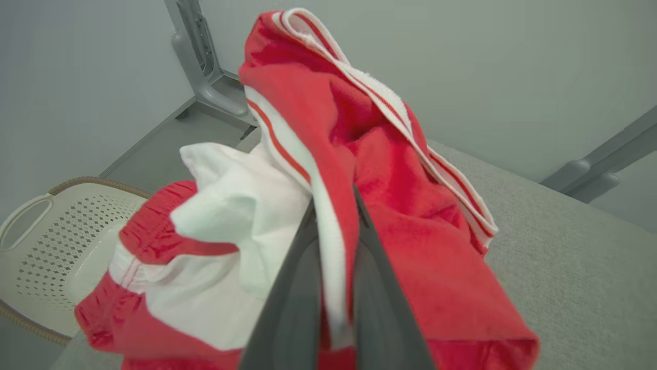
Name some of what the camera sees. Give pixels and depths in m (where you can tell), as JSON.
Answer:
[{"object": "garment", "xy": [411, 231]}, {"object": "perforated basket", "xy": [46, 242]}, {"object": "grey table", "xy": [564, 266], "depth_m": 0.225}]

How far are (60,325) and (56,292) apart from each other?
105mm

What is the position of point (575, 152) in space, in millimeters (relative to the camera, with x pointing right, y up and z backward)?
(500, 50, -489)

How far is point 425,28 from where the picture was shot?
1.491 feet

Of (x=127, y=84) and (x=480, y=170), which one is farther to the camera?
(x=127, y=84)

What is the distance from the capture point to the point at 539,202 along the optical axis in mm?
273

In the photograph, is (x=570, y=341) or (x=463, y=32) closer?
(x=570, y=341)

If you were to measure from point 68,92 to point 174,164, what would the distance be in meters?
0.264

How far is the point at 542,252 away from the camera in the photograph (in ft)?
0.762

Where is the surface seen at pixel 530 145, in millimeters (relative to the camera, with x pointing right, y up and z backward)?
(429, 69, -521)

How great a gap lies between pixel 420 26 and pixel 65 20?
60.3cm

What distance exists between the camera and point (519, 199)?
0.889 feet

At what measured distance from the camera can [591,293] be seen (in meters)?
0.212

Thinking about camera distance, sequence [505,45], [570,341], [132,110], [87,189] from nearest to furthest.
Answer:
[570,341] → [505,45] → [87,189] → [132,110]

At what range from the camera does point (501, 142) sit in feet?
1.795

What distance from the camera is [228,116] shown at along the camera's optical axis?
28.82 inches

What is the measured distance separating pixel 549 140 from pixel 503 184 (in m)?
0.337

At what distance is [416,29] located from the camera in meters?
0.464
